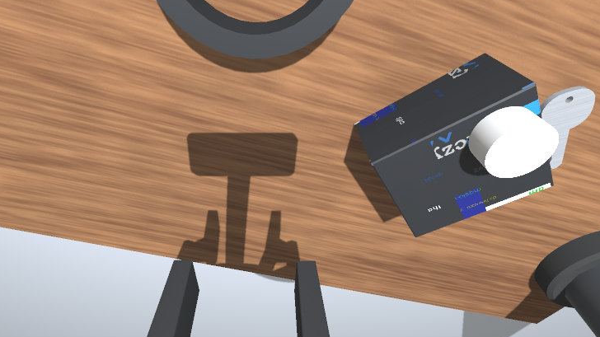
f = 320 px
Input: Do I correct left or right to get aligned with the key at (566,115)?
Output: Right
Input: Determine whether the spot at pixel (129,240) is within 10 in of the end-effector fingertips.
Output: Yes
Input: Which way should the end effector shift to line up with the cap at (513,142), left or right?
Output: Right
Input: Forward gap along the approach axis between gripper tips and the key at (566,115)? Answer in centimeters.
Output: 10 cm
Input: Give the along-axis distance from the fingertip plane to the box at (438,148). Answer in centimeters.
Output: 6 cm
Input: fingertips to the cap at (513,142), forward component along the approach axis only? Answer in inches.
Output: 2 in
